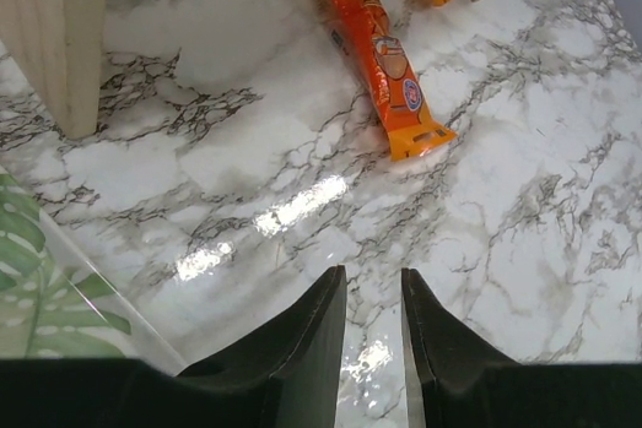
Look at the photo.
[INFO] the leaf-print tray at column 59, row 310 horizontal side vs hand: Left.
[INFO] fingertip-to-narrow glossy orange razor pack at column 386, row 71 lateral offset: Right 1 mm.
[INFO] end effector to the leaf-print tray at column 59, row 310 axial: 35 mm.
